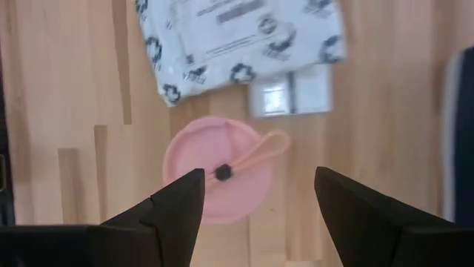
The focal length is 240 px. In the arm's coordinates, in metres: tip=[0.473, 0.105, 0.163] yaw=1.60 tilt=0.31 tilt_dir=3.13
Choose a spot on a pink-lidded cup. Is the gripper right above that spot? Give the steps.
Pink-lidded cup: pixel (216, 170)
Going straight down, the gripper lands at: (250, 153)
Offset right in the image ~ -0.026 m
Offset up in the image ~ -0.013 m
Image right, in the arm's axes = (cos(yaw), sin(yaw)) = (cos(1.60), sin(1.60)) = (-0.029, 1.000)
Image up, in the arm's axes = (-sin(yaw), cos(yaw)) = (-1.000, -0.029)
Move = offset right * image right + offset up * image up = -0.026 * (-0.029, 1.000) + (-0.013) * (-1.000, -0.029) = (0.014, -0.026) m
Target = tip + move = (0.473, 0.105) + (0.014, -0.026) = (0.487, 0.079) m
Length of the move = sqrt(0.014**2 + (-0.026)**2) = 0.030 m
Lined up (within 0.02 m)? 0.030 >= 0.02, so no
